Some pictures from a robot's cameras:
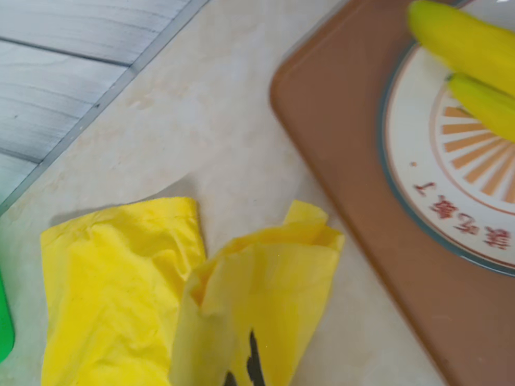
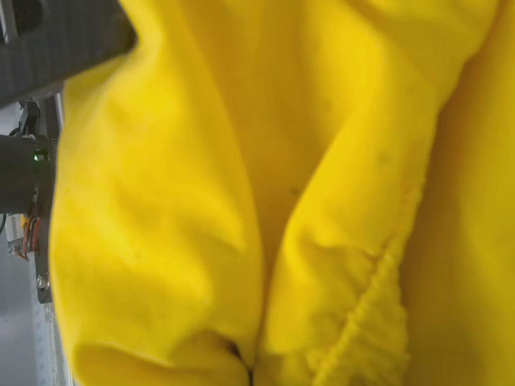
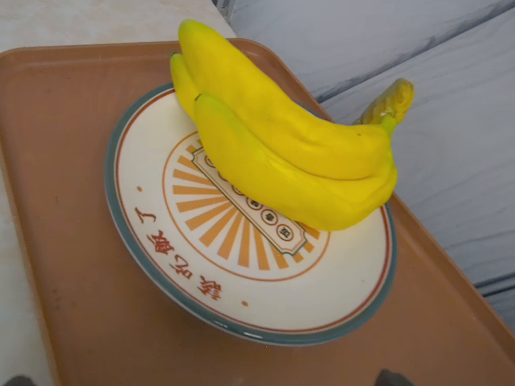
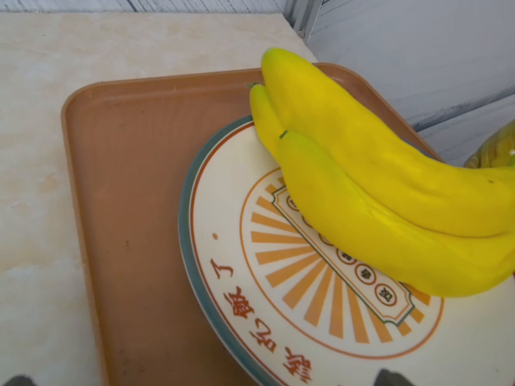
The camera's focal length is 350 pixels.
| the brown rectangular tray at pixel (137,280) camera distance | 0.18 metres |
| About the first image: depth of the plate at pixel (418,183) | 0.29 metres |
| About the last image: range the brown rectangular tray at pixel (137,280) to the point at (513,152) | 0.23 metres |
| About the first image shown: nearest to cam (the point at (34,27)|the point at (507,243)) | the point at (507,243) |
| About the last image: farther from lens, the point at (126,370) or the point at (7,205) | the point at (7,205) |
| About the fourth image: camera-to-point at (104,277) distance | 0.17 metres |
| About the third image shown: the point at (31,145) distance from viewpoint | 0.21 metres |
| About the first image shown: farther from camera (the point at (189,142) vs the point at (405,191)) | the point at (189,142) |
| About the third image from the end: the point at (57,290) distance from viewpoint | 0.07 metres |
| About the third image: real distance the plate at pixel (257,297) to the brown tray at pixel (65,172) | 0.14 metres |
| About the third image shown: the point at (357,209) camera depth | 0.22 metres |
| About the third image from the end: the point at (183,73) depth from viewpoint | 0.05 metres |
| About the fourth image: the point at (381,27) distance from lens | 0.38 metres |
